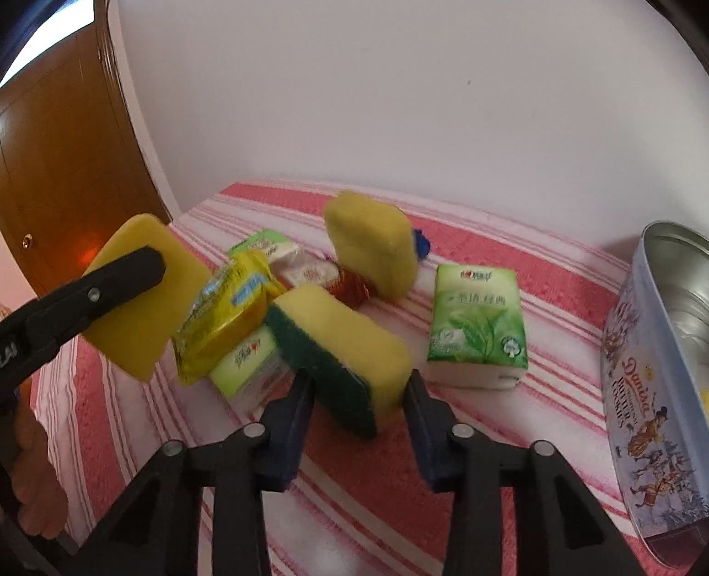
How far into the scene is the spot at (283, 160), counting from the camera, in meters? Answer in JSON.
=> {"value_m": 0.407}
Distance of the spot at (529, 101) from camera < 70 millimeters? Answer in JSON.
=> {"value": false}
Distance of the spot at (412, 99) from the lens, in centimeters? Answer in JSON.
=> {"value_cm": 23.1}
